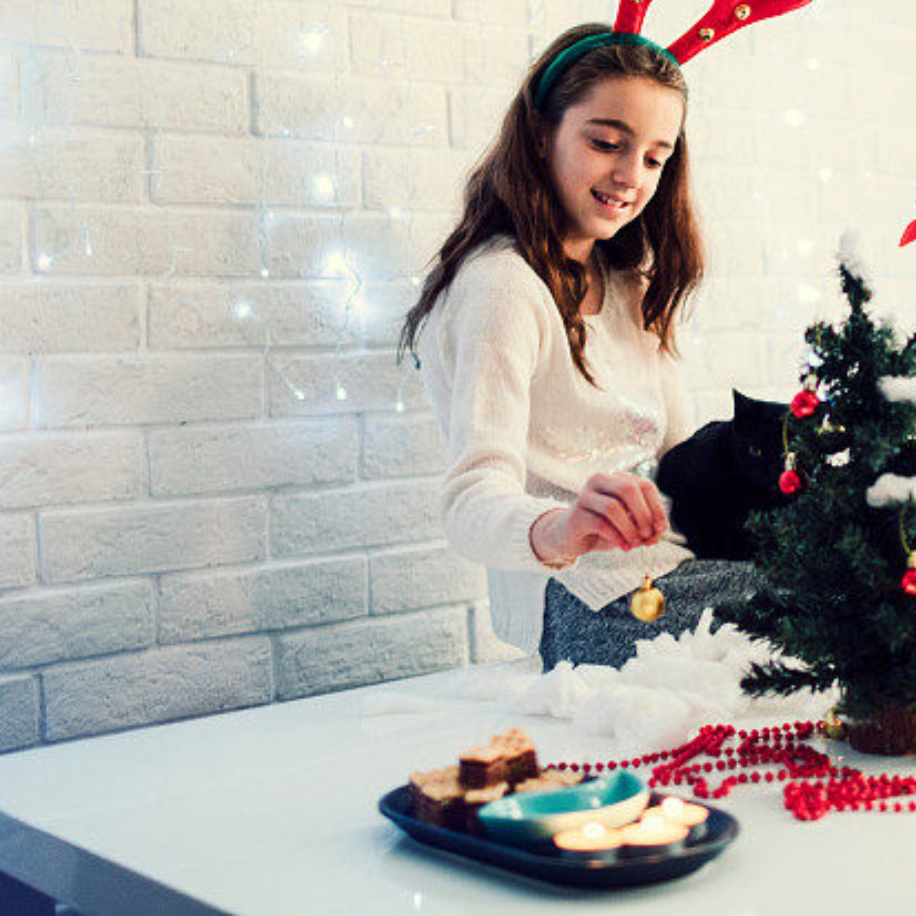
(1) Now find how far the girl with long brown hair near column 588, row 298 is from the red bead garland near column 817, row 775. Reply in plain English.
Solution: Approximately 0.9 m.
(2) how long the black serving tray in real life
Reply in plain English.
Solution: That's around 0.2 m.
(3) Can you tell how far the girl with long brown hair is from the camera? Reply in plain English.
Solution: It's 2.5 m away.
